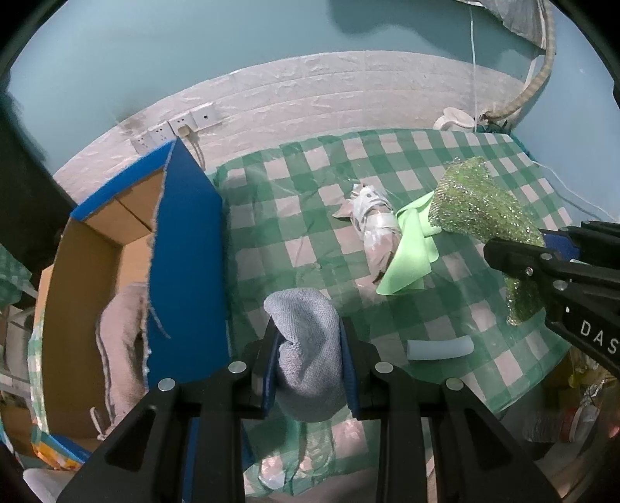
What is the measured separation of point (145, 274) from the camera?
0.27 m

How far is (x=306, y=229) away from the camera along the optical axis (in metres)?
0.27

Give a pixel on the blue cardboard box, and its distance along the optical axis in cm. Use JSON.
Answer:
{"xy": [186, 248], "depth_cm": 17.0}

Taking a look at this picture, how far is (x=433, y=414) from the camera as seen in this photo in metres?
0.06

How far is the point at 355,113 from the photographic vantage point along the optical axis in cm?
69.3

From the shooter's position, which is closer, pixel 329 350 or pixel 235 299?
pixel 329 350

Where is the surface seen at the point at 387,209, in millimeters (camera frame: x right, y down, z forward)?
(78, -51, 223)

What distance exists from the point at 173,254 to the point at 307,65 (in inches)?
26.94

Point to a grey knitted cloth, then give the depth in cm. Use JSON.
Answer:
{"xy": [306, 333], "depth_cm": 9.9}

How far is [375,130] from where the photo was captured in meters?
0.32

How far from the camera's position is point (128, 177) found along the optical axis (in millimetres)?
204

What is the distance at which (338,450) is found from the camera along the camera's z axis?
0.15 meters

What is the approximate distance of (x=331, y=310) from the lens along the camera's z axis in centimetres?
11.5

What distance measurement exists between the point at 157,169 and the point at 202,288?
15.1cm

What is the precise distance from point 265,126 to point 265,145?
81 mm

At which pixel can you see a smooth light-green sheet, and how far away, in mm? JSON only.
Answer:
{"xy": [411, 255], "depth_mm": 195}

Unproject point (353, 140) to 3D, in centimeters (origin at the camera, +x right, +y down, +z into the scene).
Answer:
(6.7, -17.8, 31.3)

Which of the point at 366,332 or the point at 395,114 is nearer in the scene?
the point at 366,332

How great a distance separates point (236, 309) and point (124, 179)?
203mm

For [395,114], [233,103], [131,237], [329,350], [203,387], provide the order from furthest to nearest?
[395,114]
[233,103]
[131,237]
[329,350]
[203,387]

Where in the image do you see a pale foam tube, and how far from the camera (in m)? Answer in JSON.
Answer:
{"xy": [440, 348], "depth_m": 0.185}
